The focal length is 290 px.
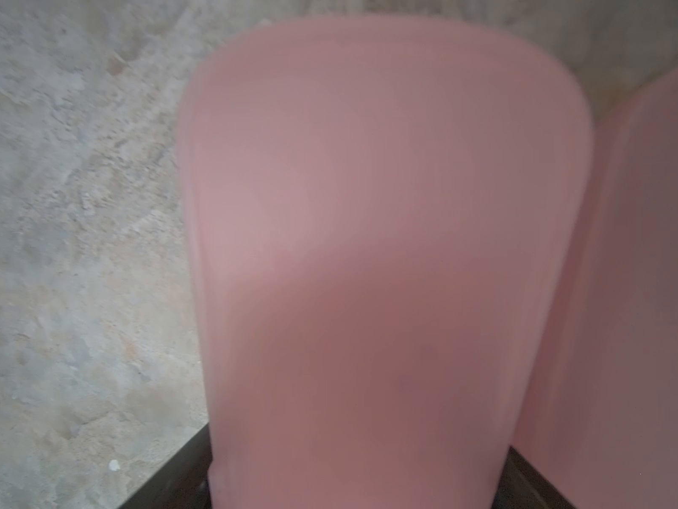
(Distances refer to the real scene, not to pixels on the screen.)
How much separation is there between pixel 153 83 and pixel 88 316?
0.109 metres

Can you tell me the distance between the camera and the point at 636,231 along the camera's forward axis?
0.250ft

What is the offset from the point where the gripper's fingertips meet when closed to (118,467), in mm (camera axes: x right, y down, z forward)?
(-128, 57, 67)

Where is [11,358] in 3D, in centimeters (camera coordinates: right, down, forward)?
(-19.5, 5.8, 17.0)

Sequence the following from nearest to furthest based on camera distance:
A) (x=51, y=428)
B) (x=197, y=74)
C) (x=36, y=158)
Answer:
(x=197, y=74) < (x=36, y=158) < (x=51, y=428)

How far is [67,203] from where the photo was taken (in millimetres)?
134

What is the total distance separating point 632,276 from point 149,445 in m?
0.214

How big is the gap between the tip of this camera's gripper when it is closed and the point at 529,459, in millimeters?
73

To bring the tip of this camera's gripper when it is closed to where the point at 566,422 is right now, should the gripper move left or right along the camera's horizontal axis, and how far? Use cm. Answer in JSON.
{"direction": "right", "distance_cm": 7.5}

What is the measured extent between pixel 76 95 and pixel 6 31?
0.041 metres

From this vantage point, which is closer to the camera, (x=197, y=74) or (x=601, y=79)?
(x=601, y=79)

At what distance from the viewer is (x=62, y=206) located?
13.5cm

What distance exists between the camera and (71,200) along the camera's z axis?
13.3 cm

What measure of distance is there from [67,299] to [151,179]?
0.083m

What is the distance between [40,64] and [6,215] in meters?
0.074

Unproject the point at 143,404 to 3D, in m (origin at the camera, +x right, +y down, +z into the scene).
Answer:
(-0.099, 0.071, 0.144)

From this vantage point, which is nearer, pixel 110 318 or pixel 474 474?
pixel 474 474

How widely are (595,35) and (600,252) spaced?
0.174ft

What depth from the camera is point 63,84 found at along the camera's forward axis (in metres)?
0.123

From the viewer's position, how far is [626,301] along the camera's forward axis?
0.259 ft

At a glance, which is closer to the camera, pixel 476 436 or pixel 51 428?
pixel 476 436

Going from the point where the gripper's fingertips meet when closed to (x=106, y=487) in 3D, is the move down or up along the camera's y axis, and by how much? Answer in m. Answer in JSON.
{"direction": "down", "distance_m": 0.074}

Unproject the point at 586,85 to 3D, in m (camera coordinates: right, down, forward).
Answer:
(0.064, -0.040, 0.075)

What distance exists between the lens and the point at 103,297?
0.138 m

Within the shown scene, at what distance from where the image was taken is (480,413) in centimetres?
8.5

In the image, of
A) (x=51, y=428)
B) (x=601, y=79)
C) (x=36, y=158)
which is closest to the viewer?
(x=601, y=79)

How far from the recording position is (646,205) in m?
0.074
